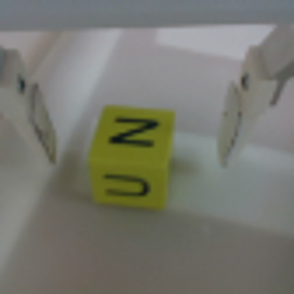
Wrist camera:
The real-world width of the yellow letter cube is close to 1.3 inches.
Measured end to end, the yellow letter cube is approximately 1.9 inches.
